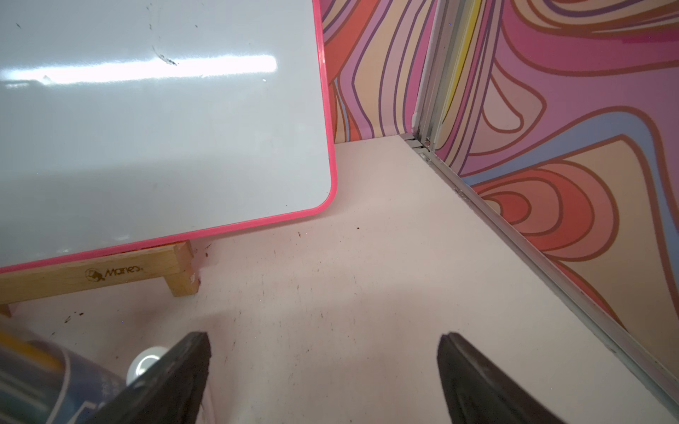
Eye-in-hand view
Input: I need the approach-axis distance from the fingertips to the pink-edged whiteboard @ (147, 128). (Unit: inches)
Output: 4.9
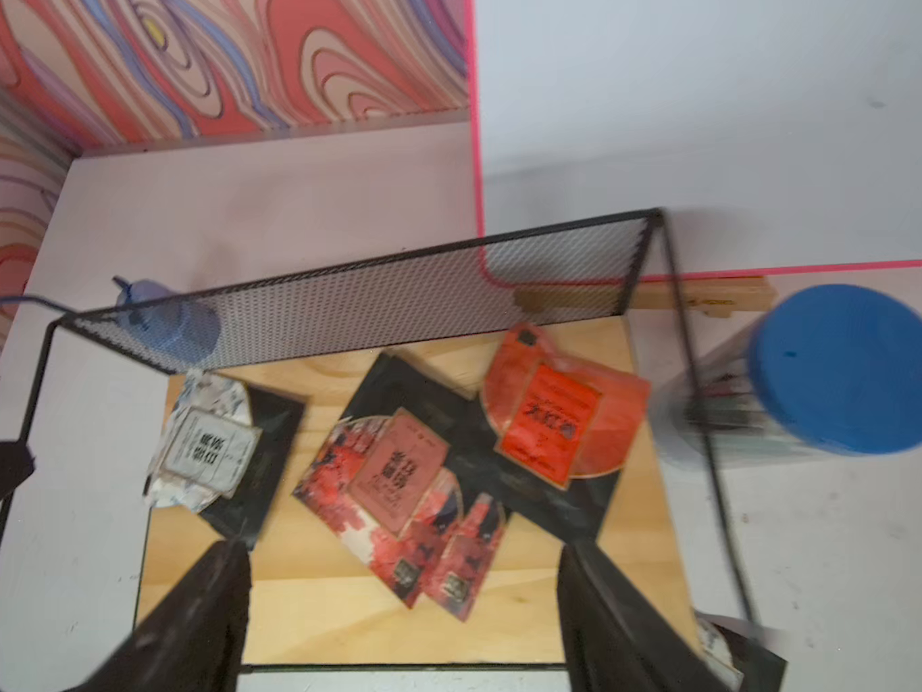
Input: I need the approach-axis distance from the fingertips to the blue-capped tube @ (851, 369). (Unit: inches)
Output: 3.8
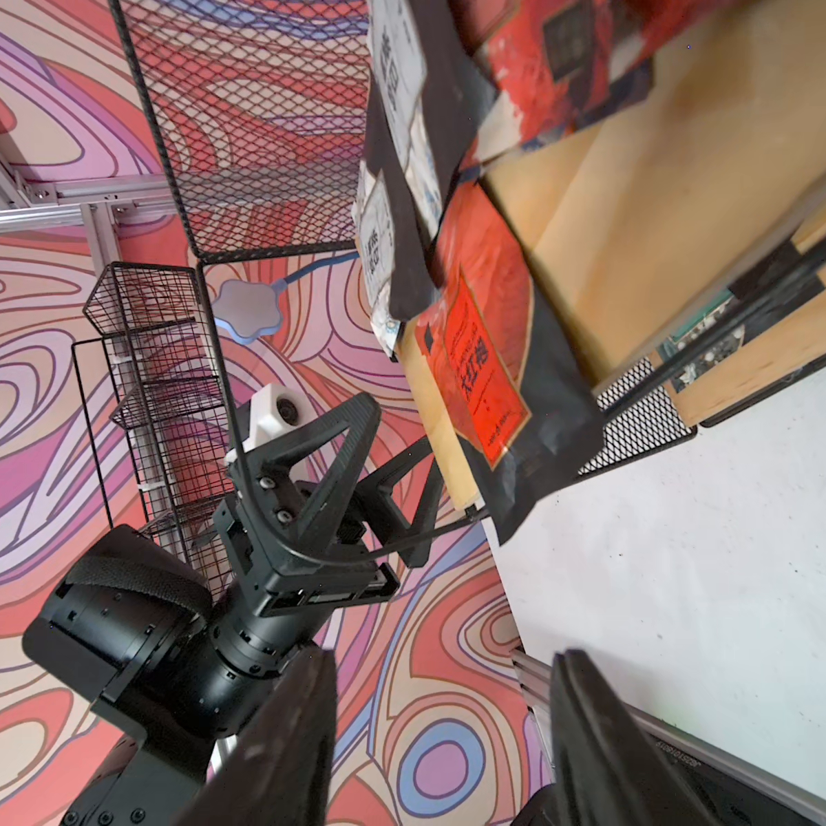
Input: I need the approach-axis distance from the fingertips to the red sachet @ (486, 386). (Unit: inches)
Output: 3.0
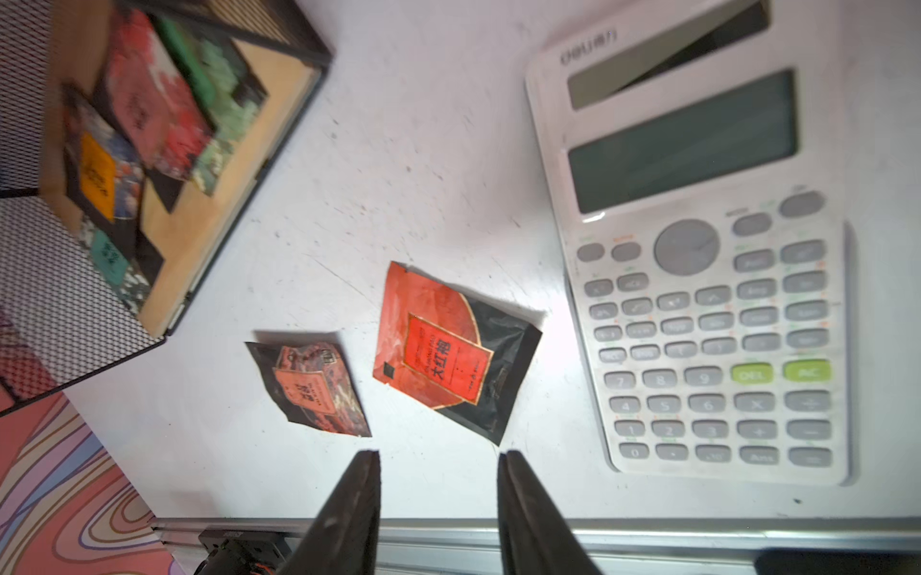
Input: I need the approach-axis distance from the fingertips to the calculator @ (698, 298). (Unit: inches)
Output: 1.8
